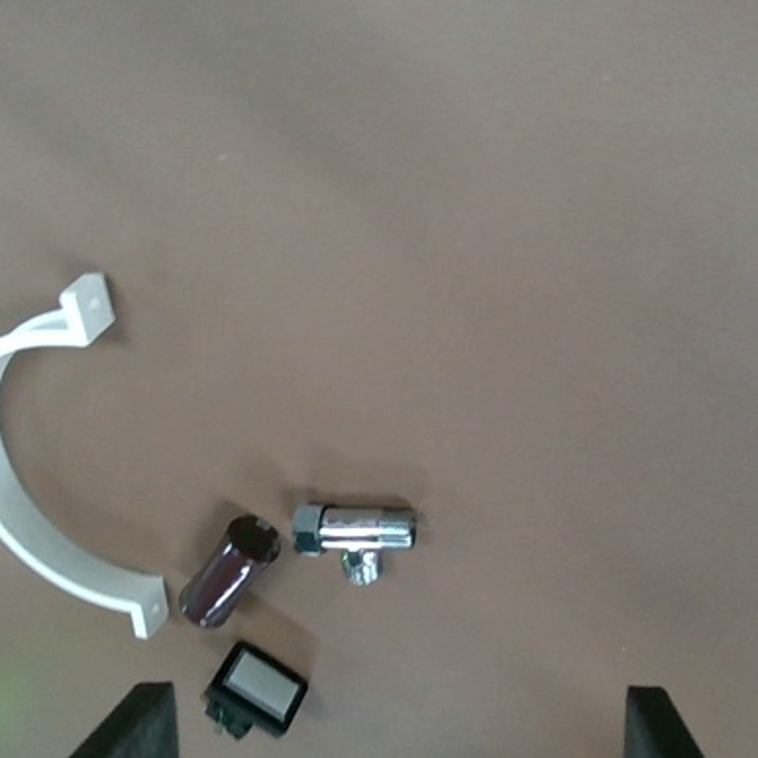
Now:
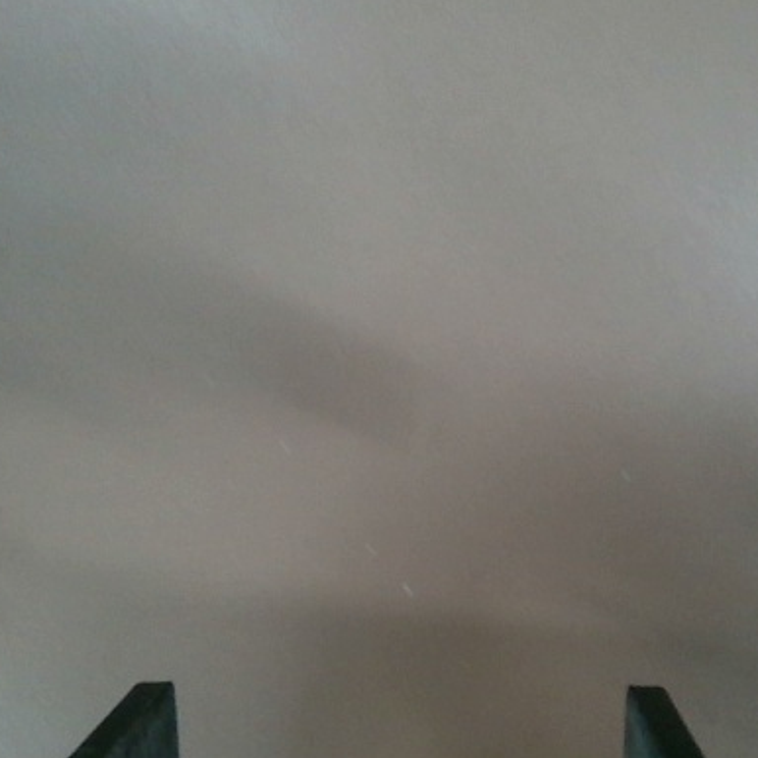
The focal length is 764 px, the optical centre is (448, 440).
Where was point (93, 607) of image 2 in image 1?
[453, 750]
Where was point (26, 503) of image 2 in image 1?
[433, 679]
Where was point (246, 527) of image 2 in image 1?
[603, 739]
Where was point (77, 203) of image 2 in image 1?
[577, 515]
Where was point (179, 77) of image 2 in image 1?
[709, 461]
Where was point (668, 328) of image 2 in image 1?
out of view
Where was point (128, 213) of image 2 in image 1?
[617, 533]
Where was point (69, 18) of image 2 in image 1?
[637, 396]
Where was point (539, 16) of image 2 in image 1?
out of view
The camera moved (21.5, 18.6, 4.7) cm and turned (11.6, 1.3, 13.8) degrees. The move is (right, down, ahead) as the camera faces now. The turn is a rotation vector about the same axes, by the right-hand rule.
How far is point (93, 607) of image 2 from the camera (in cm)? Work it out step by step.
In image 1: (453, 750)
Lens distortion: small
With the camera's turn undone = (453, 750) rotated by (-11.6, -1.3, -13.8) degrees = (537, 938)
Parallax in x = 537 - 93 = 444 px
Pixels from centre = 537 - 448 = 89 px
Depth = (focal length * move right - pixels from centre * move ahead) / parallax = (764 * 21.5 - 89 * 4.7) / 444 = (16426 - 418.3) / 444 = 16007.7 / 444 = 36.1 cm
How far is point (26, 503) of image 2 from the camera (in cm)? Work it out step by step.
In image 1: (433, 679)
Lens distortion: small
With the camera's turn undone = (433, 679) rotated by (-11.6, -1.3, -13.8) degrees = (496, 860)
Parallax in x = 496 - 26 = 470 px
Pixels from centre = 496 - 448 = 48 px
Depth = (focal length * move right - pixels from centre * move ahead) / parallax = (764 * 21.5 - 48 * 4.7) / 470 = (16426 - 225.6) / 470 = 16200.4 / 470 = 34.5 cm
